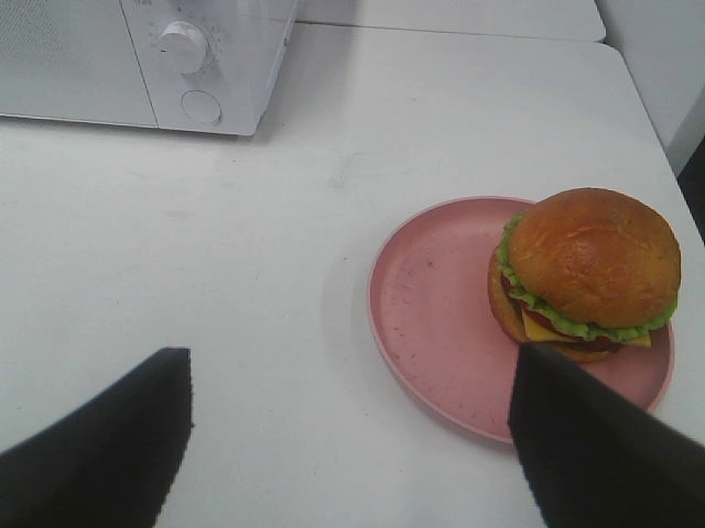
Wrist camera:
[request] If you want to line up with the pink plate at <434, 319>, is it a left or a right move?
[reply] right
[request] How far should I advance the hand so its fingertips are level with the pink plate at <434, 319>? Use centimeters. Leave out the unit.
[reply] 25.9
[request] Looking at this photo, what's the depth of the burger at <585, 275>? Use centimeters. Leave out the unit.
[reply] 34.2
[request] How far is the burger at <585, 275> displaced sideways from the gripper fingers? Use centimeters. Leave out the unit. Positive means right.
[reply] 14.8
